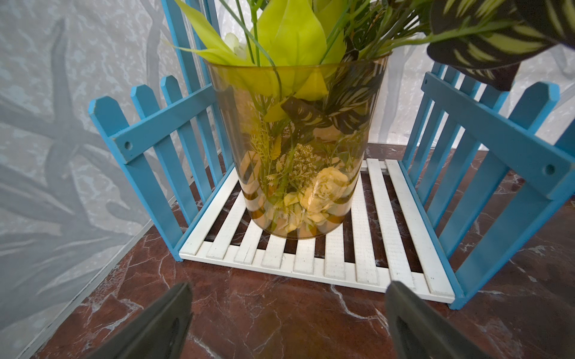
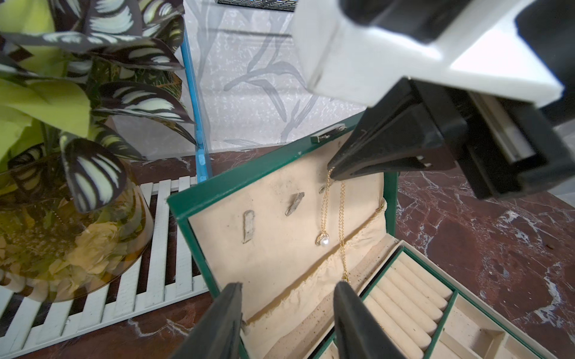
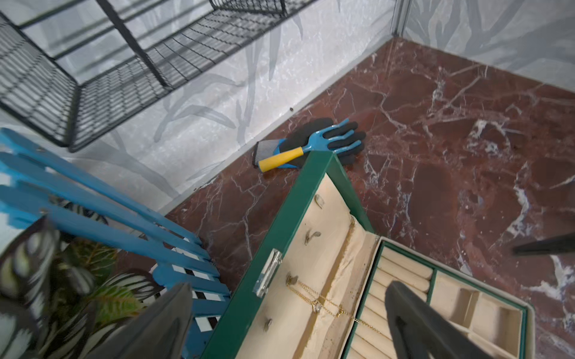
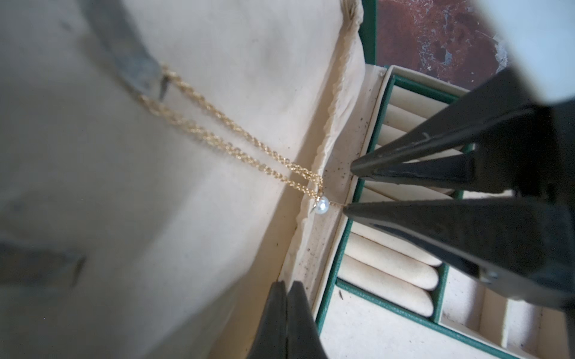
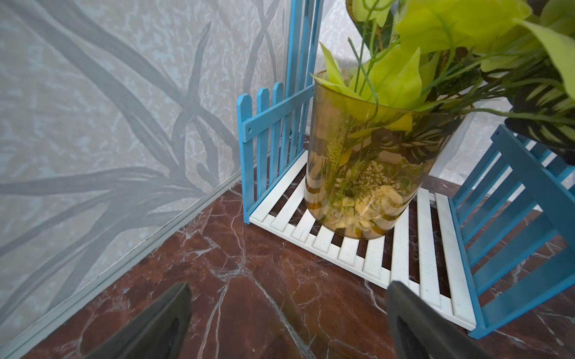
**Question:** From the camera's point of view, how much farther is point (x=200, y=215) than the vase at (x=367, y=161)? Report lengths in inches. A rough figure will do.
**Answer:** The gap is 3in.

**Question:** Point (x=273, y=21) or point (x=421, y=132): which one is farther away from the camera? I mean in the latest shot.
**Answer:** Probably point (x=273, y=21).

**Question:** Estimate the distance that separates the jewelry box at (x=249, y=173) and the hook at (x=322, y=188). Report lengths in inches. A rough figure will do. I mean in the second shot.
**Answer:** Looks like 3in.

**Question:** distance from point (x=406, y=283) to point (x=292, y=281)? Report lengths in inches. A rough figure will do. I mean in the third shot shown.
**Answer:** Best guess: 7in.

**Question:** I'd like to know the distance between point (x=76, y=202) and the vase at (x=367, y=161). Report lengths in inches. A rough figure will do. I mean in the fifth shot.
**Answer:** It comes to 13in.

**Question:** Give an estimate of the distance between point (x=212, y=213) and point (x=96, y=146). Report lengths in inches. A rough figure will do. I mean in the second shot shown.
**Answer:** I'd say 3in.

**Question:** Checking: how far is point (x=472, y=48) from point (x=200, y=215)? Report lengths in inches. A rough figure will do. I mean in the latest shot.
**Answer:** roughly 13in

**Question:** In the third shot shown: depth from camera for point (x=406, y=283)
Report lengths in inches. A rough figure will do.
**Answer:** Point (x=406, y=283) sits about 10in away.

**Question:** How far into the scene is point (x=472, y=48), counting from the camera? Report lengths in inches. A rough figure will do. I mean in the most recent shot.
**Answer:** Its depth is about 5in.

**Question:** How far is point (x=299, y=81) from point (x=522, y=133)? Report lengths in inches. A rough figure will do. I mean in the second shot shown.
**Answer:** ~19in

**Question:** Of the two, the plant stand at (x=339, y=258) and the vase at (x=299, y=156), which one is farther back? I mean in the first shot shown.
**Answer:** Probably the plant stand.

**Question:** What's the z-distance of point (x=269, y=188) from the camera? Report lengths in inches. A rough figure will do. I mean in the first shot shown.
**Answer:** Roughly 8in from the viewpoint.

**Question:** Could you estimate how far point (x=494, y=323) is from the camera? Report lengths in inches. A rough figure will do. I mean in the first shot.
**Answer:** Roughly 7in from the viewpoint.

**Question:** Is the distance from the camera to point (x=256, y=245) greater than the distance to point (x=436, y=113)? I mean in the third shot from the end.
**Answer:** no

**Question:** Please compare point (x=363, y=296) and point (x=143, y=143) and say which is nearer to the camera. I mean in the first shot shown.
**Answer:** Point (x=143, y=143), by the look of it.

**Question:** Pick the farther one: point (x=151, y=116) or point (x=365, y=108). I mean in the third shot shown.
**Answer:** Point (x=365, y=108) is farther.

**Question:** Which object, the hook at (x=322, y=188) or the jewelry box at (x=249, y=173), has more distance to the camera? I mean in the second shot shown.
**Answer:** The hook, by depth.

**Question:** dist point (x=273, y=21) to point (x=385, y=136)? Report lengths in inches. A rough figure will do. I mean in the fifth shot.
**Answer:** Estimated: 15in.

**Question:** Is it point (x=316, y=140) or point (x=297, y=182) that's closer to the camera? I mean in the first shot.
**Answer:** Point (x=316, y=140) is in front.

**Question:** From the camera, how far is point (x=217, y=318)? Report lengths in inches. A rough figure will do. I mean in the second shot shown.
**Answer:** Its depth is about 3in.

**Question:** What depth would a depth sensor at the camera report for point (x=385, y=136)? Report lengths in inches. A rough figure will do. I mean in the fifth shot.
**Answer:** 7in from the camera.

